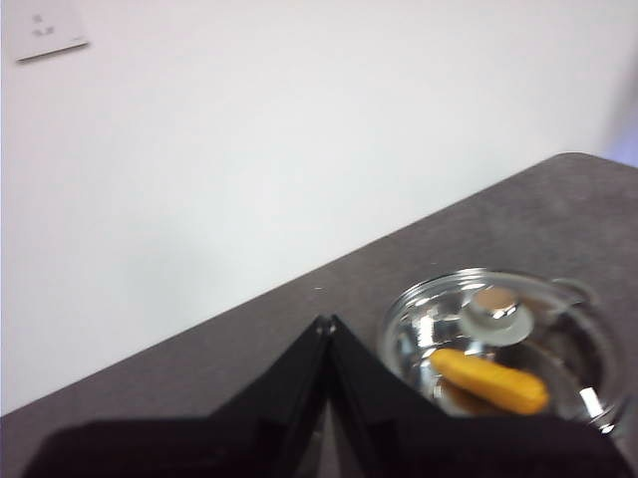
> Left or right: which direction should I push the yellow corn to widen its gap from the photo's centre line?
right
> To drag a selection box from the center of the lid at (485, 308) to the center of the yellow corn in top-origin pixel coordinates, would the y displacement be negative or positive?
positive
